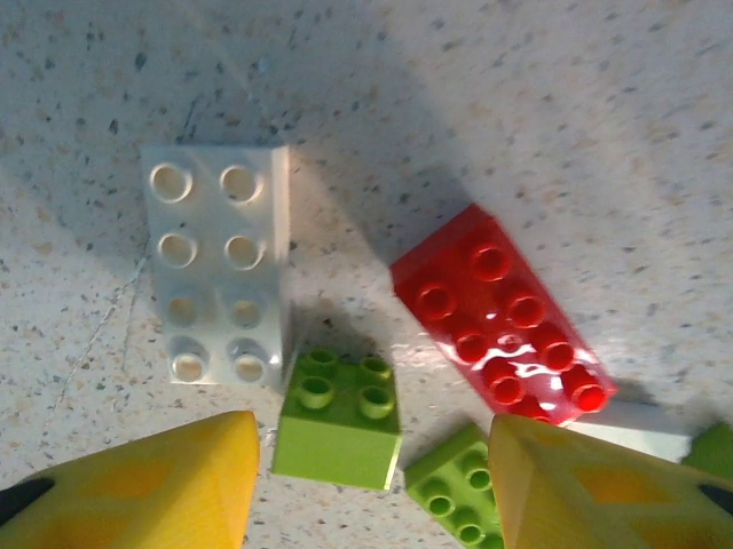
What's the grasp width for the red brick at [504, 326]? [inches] 1.2 inches
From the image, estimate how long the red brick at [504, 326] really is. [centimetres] 6.3 centimetres
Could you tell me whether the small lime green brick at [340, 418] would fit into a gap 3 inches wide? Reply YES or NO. YES
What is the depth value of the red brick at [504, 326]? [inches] 4.5 inches
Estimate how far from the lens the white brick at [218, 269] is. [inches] 4.3 inches
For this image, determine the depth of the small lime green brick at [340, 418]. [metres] 0.113 metres
